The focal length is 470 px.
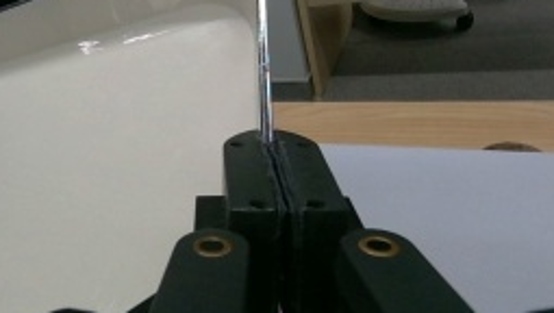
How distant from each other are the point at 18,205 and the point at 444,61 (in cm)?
163.6

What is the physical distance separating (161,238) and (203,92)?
0.059 metres

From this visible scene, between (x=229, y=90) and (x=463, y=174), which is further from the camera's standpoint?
(x=463, y=174)

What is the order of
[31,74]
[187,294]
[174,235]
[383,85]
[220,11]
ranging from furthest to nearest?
1. [383,85]
2. [31,74]
3. [220,11]
4. [174,235]
5. [187,294]

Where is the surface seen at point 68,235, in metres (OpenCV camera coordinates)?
(-0.082, 0.031, 0.177)

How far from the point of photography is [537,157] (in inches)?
13.70

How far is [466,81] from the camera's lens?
152.9 cm

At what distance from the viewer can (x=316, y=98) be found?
1.607 meters

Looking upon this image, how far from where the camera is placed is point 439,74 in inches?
62.48

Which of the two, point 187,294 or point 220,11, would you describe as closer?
point 187,294

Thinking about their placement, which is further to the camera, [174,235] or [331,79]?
[331,79]

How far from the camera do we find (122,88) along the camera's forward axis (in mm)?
200

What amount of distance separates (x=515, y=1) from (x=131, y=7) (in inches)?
78.64

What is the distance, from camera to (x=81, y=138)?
195mm

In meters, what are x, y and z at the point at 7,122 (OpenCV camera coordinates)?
(-0.129, -0.016, 0.212)

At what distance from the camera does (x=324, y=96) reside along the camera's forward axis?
63.12 inches

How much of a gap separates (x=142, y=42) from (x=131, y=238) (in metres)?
0.090

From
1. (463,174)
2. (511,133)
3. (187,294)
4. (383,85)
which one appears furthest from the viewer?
(383,85)

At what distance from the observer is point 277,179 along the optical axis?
9.2 cm

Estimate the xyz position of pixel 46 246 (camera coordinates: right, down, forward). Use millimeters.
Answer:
(-91, 36, 178)

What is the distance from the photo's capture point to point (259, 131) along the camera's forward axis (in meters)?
0.121

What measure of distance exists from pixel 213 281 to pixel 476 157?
33.4 cm

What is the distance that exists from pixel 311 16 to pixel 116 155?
136.0 cm
